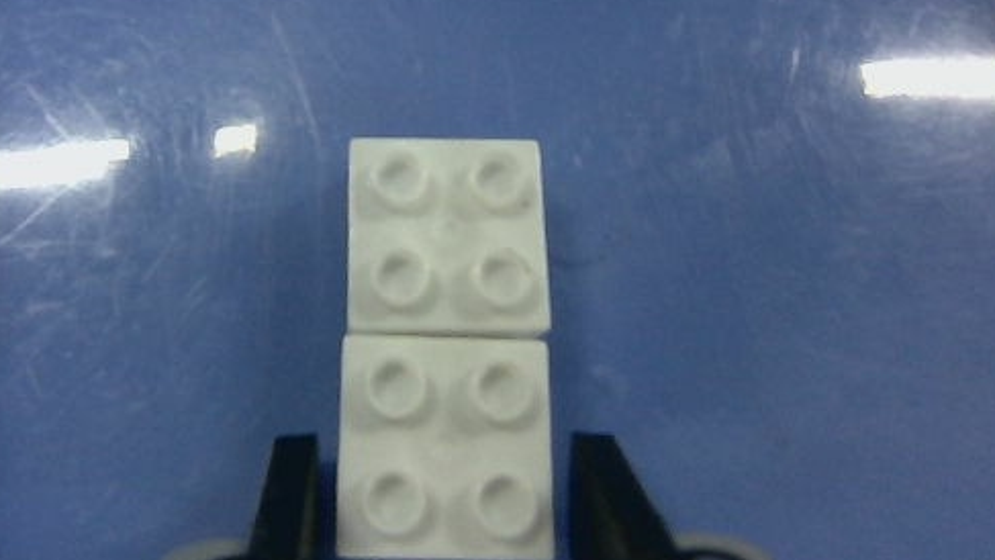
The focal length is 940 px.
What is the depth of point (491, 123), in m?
0.180
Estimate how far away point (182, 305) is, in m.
0.166
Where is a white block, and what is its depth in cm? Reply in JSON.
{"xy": [444, 444], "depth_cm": 14.1}
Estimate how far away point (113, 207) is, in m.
0.172
